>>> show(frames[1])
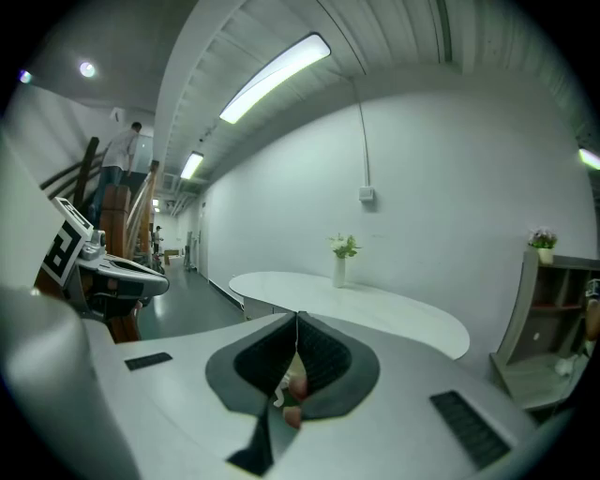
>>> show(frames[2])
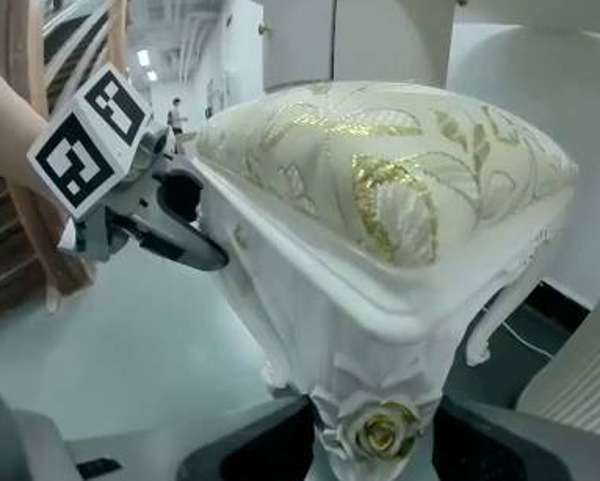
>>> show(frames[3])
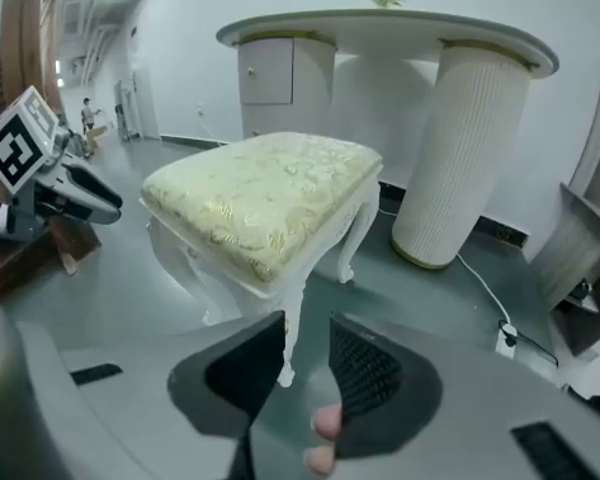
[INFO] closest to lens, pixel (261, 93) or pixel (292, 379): pixel (292, 379)
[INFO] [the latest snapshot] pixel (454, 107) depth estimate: 329 millimetres
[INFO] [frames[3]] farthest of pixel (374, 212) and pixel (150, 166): pixel (150, 166)
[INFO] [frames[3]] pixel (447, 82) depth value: 317 millimetres
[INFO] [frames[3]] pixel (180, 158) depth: 1579 millimetres
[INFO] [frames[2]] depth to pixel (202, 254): 222 millimetres
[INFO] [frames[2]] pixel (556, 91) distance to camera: 238 millimetres
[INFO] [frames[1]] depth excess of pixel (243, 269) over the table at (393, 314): 1232 millimetres
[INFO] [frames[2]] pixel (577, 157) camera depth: 235 millimetres
